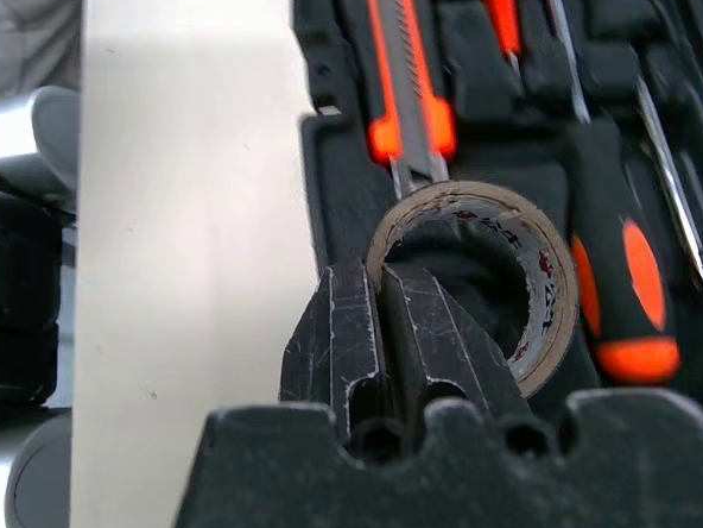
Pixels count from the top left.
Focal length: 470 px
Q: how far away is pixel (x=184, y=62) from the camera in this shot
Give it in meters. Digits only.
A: 0.197
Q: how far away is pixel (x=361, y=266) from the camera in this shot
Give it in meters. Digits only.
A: 0.098
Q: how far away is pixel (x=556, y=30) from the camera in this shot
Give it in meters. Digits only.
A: 0.170
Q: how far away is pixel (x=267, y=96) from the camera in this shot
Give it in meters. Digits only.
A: 0.190
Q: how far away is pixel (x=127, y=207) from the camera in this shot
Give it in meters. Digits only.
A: 0.175
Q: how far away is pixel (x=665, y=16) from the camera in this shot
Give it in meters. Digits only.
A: 0.170
